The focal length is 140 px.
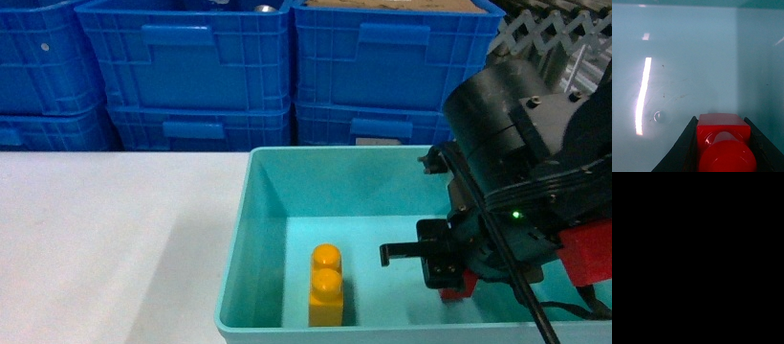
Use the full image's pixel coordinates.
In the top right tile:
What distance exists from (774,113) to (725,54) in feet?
0.23

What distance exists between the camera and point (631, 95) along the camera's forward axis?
5.25 inches

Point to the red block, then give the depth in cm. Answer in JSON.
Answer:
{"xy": [723, 136], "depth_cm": 7.1}

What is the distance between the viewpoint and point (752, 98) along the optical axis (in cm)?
12.9

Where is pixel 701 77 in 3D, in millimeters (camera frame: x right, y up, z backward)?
(3, 8, -132)

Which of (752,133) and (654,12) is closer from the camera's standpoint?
(752,133)

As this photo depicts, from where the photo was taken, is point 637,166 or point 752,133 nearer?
point 752,133

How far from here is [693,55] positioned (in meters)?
0.13

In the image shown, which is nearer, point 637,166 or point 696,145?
point 696,145

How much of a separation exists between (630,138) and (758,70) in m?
0.13

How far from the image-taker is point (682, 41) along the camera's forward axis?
136mm

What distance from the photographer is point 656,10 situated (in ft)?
0.46

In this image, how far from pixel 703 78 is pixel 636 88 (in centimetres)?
6.2

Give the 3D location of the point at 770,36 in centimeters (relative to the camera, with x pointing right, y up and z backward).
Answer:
(6.9, 4.7, -13.4)

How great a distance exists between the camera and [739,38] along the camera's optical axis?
0.14 metres

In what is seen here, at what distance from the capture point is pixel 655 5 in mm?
138

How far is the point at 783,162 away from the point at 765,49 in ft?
0.34

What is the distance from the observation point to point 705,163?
0.06 metres
